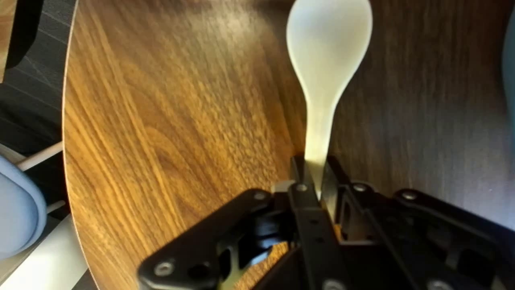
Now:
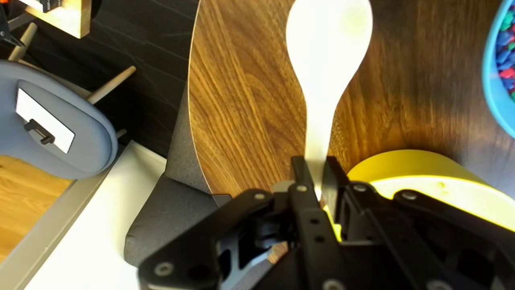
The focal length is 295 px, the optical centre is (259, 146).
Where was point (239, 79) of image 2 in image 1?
[138, 135]
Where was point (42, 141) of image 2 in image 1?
out of view
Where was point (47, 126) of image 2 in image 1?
out of view
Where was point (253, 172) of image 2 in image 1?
hidden
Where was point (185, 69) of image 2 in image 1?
hidden
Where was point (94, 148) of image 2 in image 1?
[15, 222]
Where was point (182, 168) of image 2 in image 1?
hidden
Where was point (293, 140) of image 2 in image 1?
hidden
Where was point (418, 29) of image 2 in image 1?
[388, 74]
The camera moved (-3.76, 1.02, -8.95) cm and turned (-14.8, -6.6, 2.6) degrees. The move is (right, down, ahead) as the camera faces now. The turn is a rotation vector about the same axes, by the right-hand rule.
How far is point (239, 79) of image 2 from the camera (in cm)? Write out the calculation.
Same point in image 1: (138, 135)
Lens distortion: small
With the camera's turn undone = (138, 135) rotated by (14.8, 6.6, -2.6) degrees = (170, 63)
Shift in x = 170 - 239 = -69 px
Pixels from centre = 170 - 259 = -89 px
Depth = (focal length · move right - pixels from centre · move ahead) / shift = (295 · (-3.76) - (-89) · (-8.95)) / (-69) = (-1109.2 - 796.55) / (-69) = -1905.75 / (-69) = 27.6 cm
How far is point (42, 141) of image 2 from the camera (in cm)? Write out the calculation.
Same point in image 1: out of view, so can't triangulate
Estimated depth ≈ 154.1 cm
